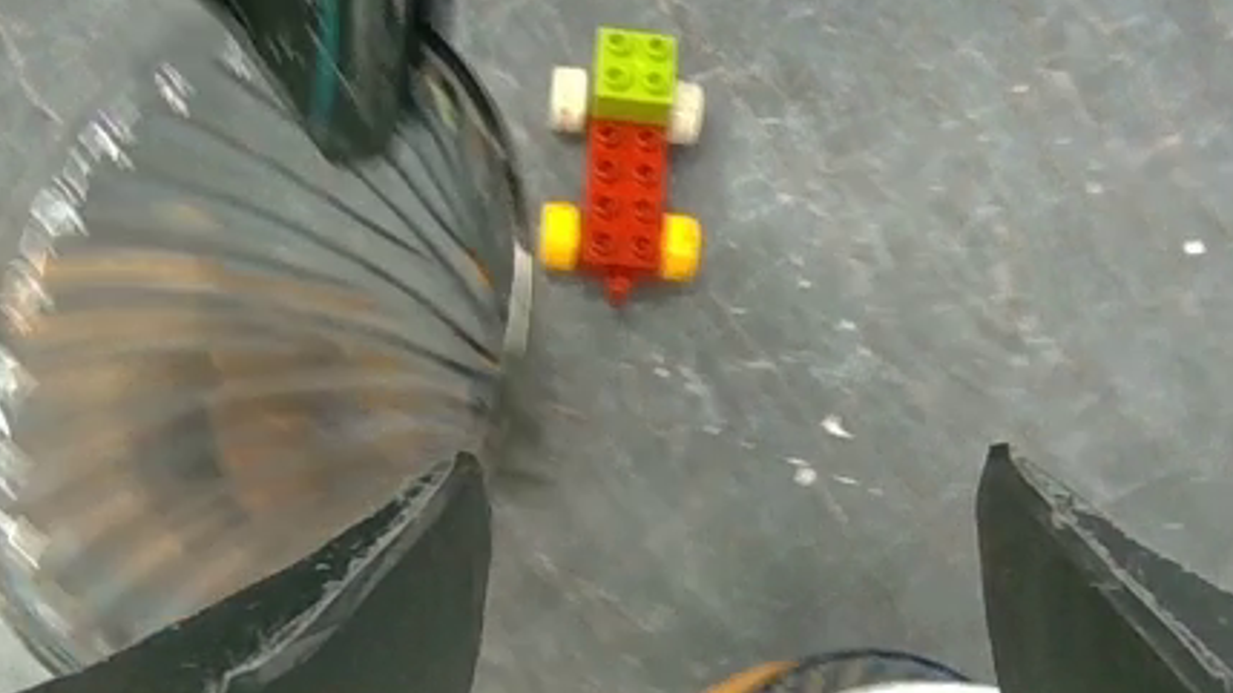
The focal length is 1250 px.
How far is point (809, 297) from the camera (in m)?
0.537
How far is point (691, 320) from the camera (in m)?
0.522
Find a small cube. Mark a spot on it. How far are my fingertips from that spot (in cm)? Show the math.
Where the fingertips would meet: at (733, 483), depth ≈ 15.0 cm
Small cube: at (630, 53), depth ≈ 50.3 cm
Forward = object depth - fingertip depth = 50.3 - 15.0 = 35.3 cm
Right of the fingertips ≈ -4.5 cm
Down from the fingertips ≈ -13.4 cm
Distance = √(forward² + right² + down²) = √(35.3² + (-4.5)² + (-13.4)²) = 38.0 cm
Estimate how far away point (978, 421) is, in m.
0.534
